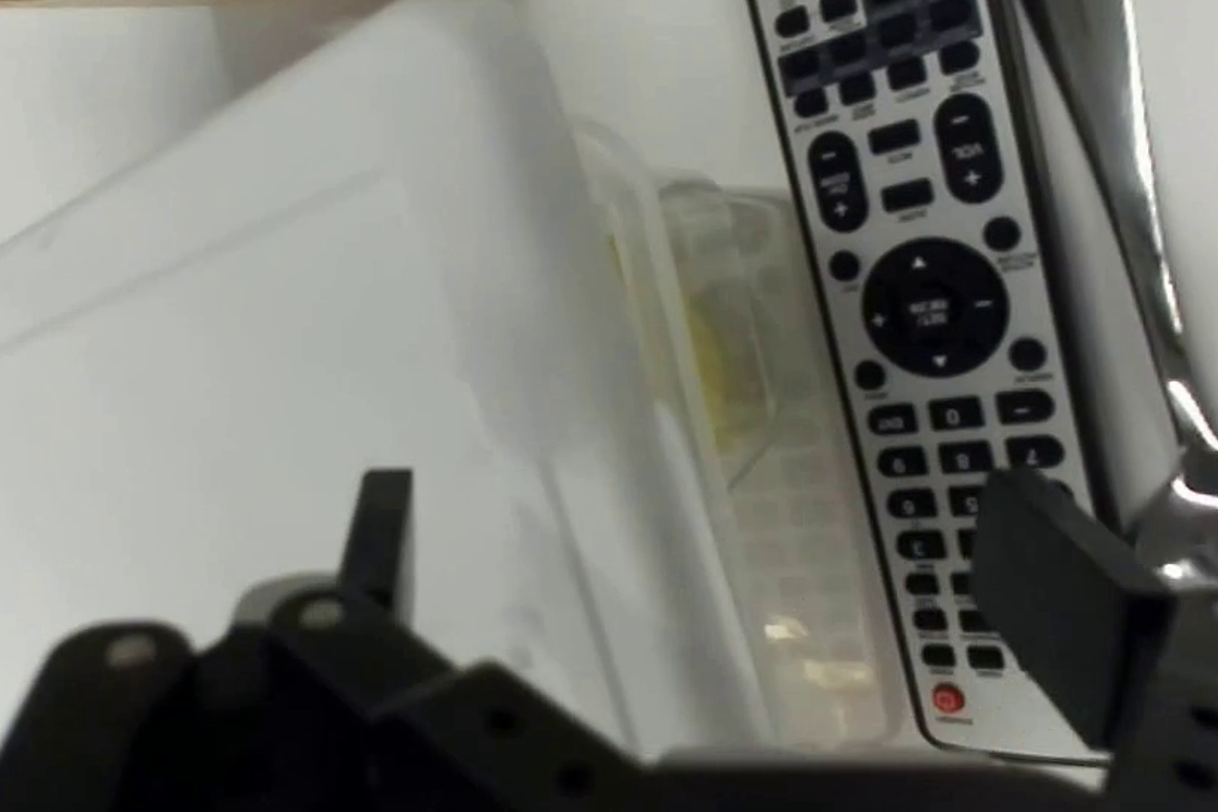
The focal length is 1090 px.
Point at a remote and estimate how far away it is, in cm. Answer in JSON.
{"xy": [932, 303], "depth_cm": 23.6}
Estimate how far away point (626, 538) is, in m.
0.159
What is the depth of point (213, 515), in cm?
21.7
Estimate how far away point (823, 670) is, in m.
0.291
